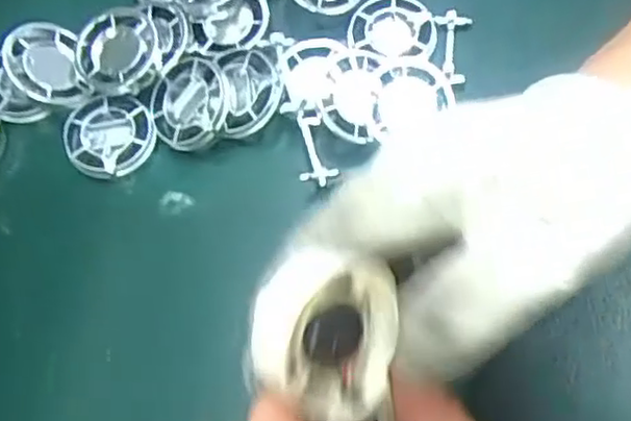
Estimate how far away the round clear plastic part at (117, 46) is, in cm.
30.3
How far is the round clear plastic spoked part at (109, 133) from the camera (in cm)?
30.3
